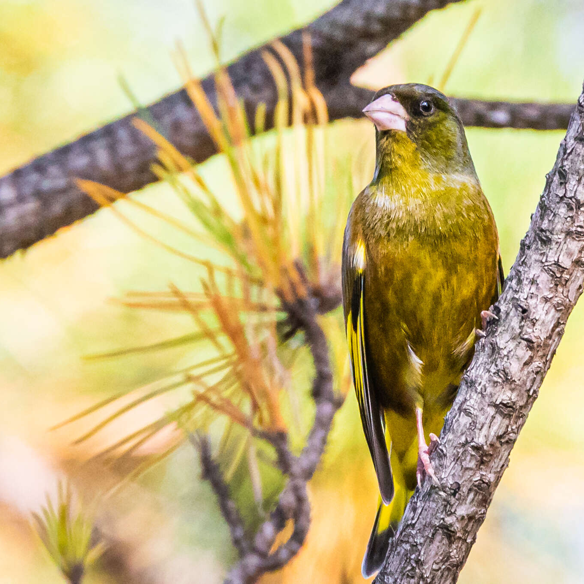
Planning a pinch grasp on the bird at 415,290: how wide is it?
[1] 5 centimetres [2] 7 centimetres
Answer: 1
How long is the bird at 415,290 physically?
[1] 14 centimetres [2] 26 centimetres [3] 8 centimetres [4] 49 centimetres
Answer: 1
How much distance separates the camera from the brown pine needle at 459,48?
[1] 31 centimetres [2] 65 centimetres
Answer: 1
